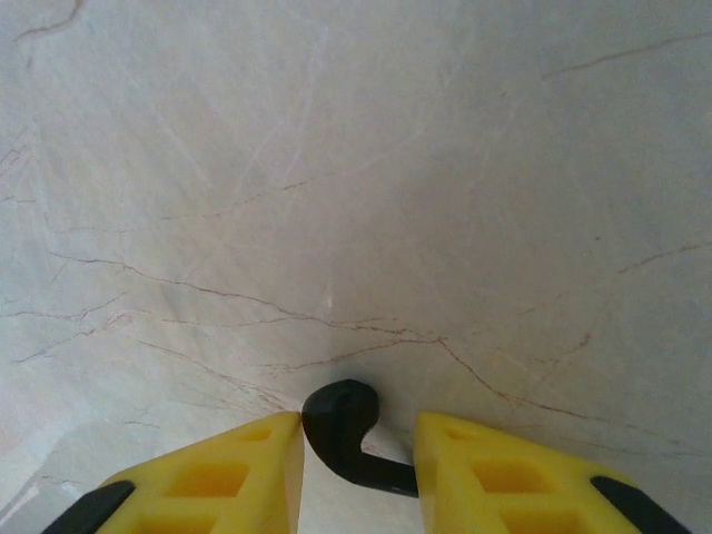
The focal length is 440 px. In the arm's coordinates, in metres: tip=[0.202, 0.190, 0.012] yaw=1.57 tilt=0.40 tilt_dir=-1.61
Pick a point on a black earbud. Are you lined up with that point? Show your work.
Black earbud: pixel (337, 413)
Going straight down, the gripper lands at: (357, 433)
Gap right in the image: about -0.004 m
Gap up in the image: about 0.007 m
Image right, in the arm's axes = (cos(yaw), sin(yaw)) = (cos(1.57), sin(1.57)) = (0.001, 1.000)
Image up, in the arm's axes = (-sin(yaw), cos(yaw)) = (-1.000, 0.001)
Move = gap right * image right + gap up * image up = -0.004 * (0.001, 1.000) + 0.007 * (-1.000, 0.001) = (-0.007, -0.004) m
New position = tip + move = (0.202, 0.190) + (-0.007, -0.004) = (0.195, 0.186) m
Length of the move = sqrt((-0.007)^2 + (-0.004)^2) = 0.008 m
Lined up (within 0.02 m)? 0.008 < 0.02, so yes
